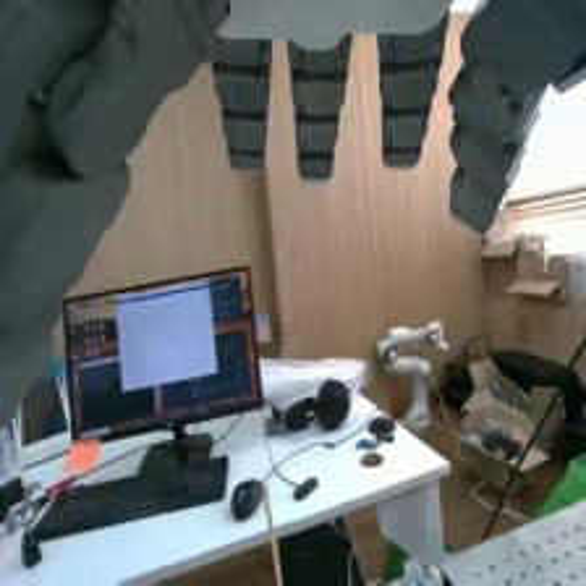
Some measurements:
- Guess how far the white desk at (351, 477) is from the lens. Roughly is fine.
- approx. 84 cm
- What would the monitor at (163, 354) measure tip to tip? Roughly is fine.
- approx. 53 cm
- How far from the camera would you say the monitor at (163, 354) is? Roughly is fine.
- approx. 104 cm
